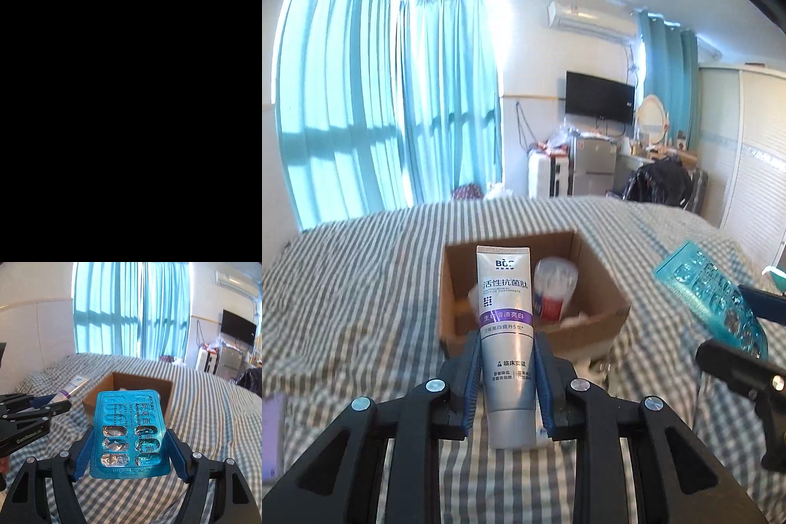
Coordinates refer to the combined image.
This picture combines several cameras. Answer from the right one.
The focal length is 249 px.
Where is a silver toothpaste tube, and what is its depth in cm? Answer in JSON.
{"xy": [506, 323], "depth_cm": 11.3}
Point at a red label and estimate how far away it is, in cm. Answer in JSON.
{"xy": [552, 309], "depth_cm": 34.9}
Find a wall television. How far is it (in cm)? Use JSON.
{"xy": [600, 97], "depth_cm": 171.4}
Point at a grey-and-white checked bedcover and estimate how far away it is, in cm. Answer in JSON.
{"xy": [334, 314], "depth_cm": 37.5}
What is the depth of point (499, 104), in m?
1.841
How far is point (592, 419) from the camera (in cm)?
6.1
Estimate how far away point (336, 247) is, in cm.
54.9
